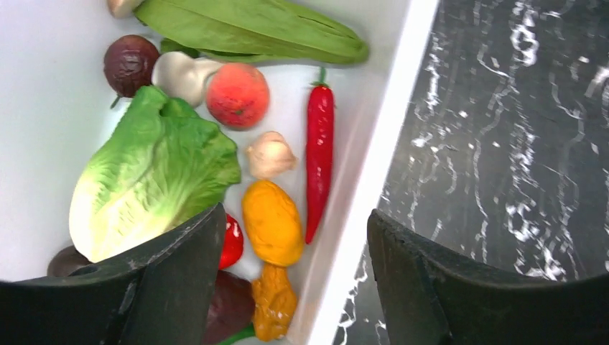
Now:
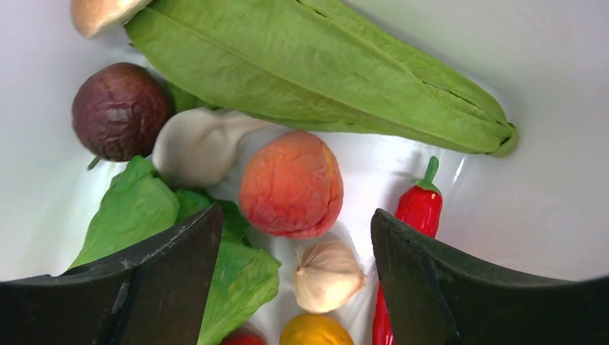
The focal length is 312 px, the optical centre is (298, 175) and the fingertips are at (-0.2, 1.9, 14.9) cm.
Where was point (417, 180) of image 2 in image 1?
[315, 83]
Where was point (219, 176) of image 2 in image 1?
[195, 103]
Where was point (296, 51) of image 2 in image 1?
[227, 5]
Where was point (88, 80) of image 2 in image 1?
[114, 42]
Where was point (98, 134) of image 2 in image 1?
[119, 70]
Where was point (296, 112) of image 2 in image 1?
[235, 47]
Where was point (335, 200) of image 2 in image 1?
[268, 103]
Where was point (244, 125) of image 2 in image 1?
[207, 67]
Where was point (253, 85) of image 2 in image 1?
[207, 30]
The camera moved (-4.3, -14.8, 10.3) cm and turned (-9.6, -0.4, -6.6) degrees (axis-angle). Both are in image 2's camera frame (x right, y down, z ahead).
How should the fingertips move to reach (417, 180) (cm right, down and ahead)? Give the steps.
Same point in image 1: (315, 83)
Lens distortion: small
Corrected for the turn = (315, 83) rotated by (9.6, 0.4, 6.6) degrees = (333, 26)
Disparity in y = 26 - 180 = -154 px
Pixels from centre = 26 - 175 = -149 px
Depth = (focal length * move down - pixels from centre * move ahead) / disparity = (312 * (-14.8) - (-149) * 10.3) / (-154) = (-4617.6 - (-1534.7)) / (-154) = -3082.9 / (-154) = 20.0 cm
Right of the camera = (x - centre x) * depth / focal length = (417 - 298) * 20.0 / 312 = 7.6 cm
Down from the camera = (y - centre y) * depth / focal length = (180 - 175) * 20.0 / 312 = 0.3 cm
Offset = (right, down, depth) - fingertips = (7.6, 0.3, 20.0) - (-0.2, 1.9, 14.9) = (7.8, -1.6, 5.1) cm
Between the fingers? no
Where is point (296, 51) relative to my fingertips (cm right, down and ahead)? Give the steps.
Same point in image 1: (227, 5)
Lens distortion: small
Corrected for the turn = (227, 5) rotated by (9.6, 0.4, 6.6) degrees = (247, -78)
Disparity in y = -78 - 51 = -129 px
Pixels from centre = -78 - 175 = -253 px
Depth = (focal length * move down - pixels from centre * move ahead) / disparity = (312 * (-14.8) - (-253) * 10.3) / (-129) = (-4617.6 - (-2605.9)) / (-129) = -2011.7 / (-129) = 15.6 cm
Right of the camera = (x - centre x) * depth / focal length = (296 - 298) * 15.6 / 312 = -0.1 cm
Down from the camera = (y - centre y) * depth / focal length = (51 - 175) * 15.6 / 312 = -6.2 cm
Offset = (right, down, depth) - fingertips = (-0.1, -6.2, 15.6) - (-0.2, 1.9, 14.9) = (0.1, -8.1, 0.7) cm
Between the fingers? no
